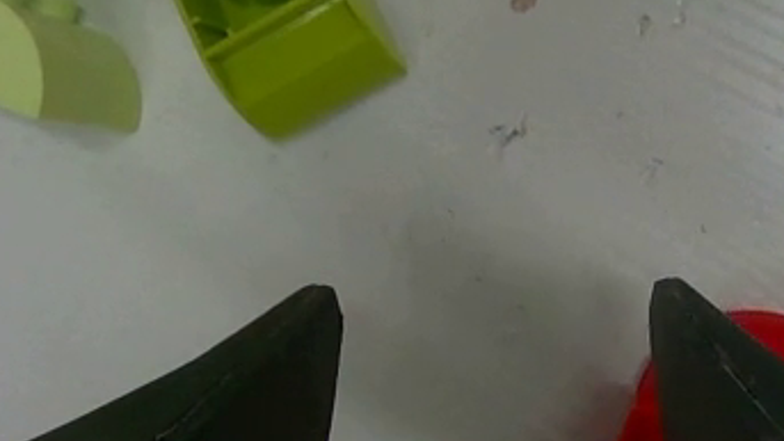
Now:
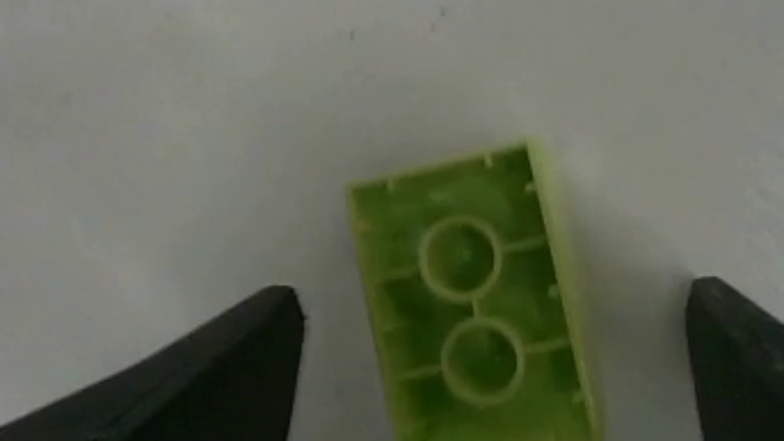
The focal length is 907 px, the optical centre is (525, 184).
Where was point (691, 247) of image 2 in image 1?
out of view
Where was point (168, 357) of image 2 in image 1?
on the gripper
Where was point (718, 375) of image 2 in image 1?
on the gripper
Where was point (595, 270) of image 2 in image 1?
out of view
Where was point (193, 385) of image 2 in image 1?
on the gripper
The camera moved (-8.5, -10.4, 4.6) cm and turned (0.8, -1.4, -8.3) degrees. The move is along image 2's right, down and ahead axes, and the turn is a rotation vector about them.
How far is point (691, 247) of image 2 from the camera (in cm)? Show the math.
Match in image 1: out of view, so can't triangulate
Depth by eye ≈ 15.3 cm
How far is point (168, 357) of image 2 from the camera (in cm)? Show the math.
Match in image 1: it moves with the camera, so can't triangulate
Depth by eye ≈ 10.9 cm
